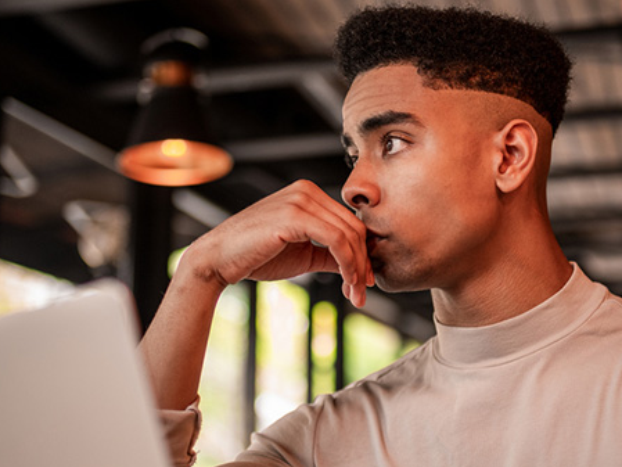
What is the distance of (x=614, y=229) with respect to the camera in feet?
27.4

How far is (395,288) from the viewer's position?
1459mm

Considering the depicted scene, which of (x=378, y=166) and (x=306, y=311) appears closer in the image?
(x=378, y=166)

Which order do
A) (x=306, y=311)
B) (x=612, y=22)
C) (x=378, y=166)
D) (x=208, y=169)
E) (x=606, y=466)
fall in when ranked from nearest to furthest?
(x=606, y=466)
(x=378, y=166)
(x=208, y=169)
(x=612, y=22)
(x=306, y=311)

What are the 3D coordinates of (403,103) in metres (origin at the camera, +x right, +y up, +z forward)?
(0.15, 0.20, 1.49)

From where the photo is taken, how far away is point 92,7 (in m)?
4.39

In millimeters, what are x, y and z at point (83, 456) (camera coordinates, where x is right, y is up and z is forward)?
(-174, -171, 718)

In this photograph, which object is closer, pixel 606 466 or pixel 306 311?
pixel 606 466

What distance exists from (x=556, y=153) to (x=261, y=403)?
9.93ft

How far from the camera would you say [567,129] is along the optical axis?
19.1 feet

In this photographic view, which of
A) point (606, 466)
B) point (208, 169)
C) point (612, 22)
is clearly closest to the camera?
point (606, 466)

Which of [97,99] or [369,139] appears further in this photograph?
[97,99]

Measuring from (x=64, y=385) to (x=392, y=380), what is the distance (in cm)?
88

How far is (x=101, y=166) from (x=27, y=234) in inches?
29.6

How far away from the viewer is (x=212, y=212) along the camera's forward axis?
666cm

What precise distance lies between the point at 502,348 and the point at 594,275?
888 centimetres

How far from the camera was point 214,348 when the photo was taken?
679 cm

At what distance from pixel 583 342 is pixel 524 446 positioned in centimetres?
19

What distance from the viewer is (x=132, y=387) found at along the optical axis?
650 millimetres

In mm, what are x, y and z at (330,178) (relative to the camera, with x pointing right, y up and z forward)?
(140, 392, 6712)

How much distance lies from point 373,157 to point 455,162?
128 millimetres

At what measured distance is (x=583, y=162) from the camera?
675 centimetres

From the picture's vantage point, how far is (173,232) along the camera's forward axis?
5.72 metres
